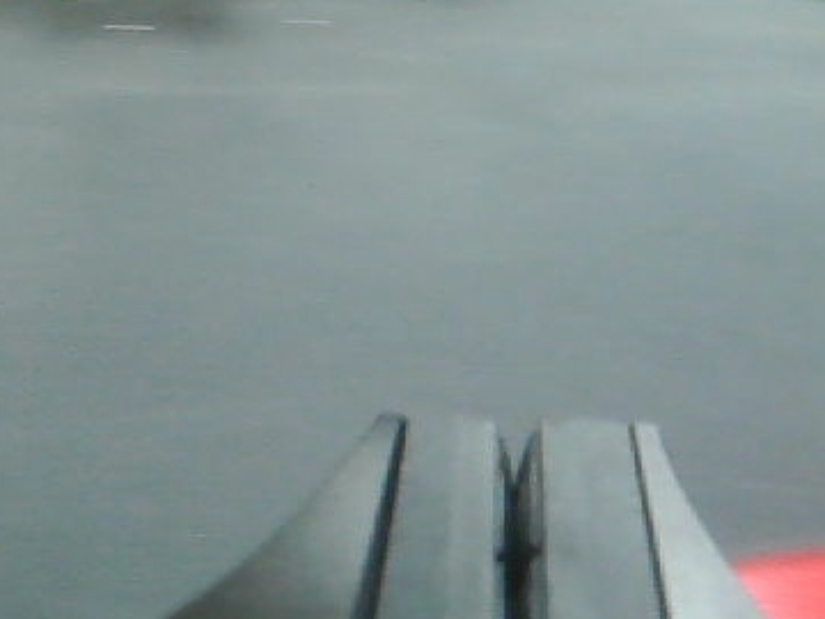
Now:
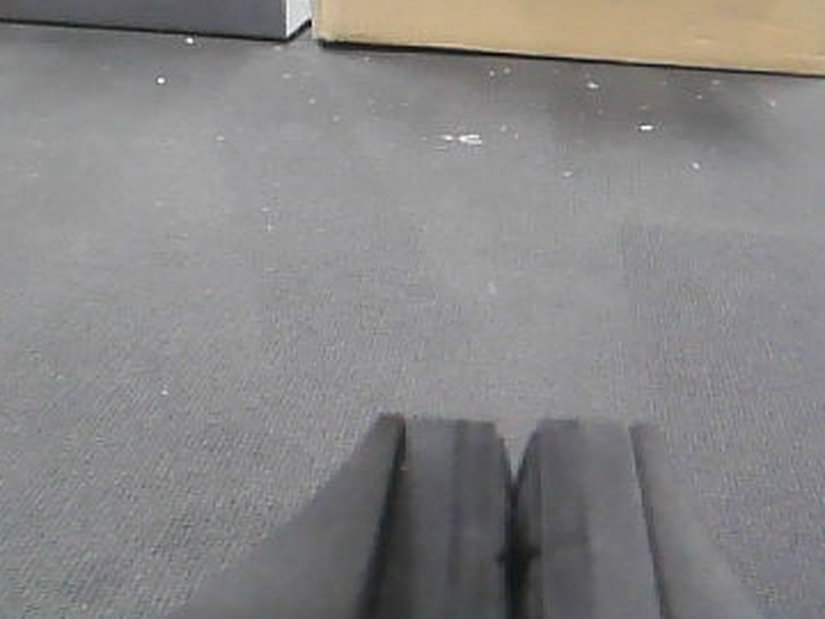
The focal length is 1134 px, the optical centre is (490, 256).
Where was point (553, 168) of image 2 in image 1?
[41, 64]
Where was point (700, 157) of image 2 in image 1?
[184, 48]
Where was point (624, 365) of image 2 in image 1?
[74, 186]
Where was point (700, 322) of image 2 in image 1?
[149, 154]
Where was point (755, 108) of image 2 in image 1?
[245, 12]
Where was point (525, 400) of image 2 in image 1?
out of view
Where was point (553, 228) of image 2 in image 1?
[31, 104]
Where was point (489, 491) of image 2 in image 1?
on the gripper
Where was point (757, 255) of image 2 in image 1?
[214, 110]
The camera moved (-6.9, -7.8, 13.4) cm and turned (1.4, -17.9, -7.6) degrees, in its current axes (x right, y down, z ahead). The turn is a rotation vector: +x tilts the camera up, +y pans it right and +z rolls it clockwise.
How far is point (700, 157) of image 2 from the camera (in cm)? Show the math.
Match in image 1: (184, 48)
Lens distortion: small
With the camera's turn undone = (184, 48) rotated by (-1.4, 17.9, 7.6) degrees = (572, 68)
Disparity in x = 572 − 700 = -128 px
Pixels from centre = 572 − 490 = 82 px
Depth = (focal length × move right − pixels from centre × move ahead) ÷ disparity = (1134 × (-6.9) − 82 × 13.4) ÷ (-128) = (-7824.6 − 1098.8) ÷ (-128) = -8923.4 ÷ (-128) = 69.7 cm
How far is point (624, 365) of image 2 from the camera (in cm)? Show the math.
Match in image 1: (74, 186)
Lens distortion: small
With the camera's turn undone = (74, 186) rotated by (-1.4, 17.9, 7.6) degrees = (455, 189)
Disparity in y = 189 − 365 = -176 px
Pixels from centre = 189 − 256 = -67 px
Depth = (focal length × move down − pixels from centre × move ahead) ÷ disparity = (1134 × (-7.8) − (-67) × 13.4) ÷ (-176) = (-8845.2 − (-897.8)) ÷ (-176) = -7947.4 ÷ (-176) = 45.2 cm
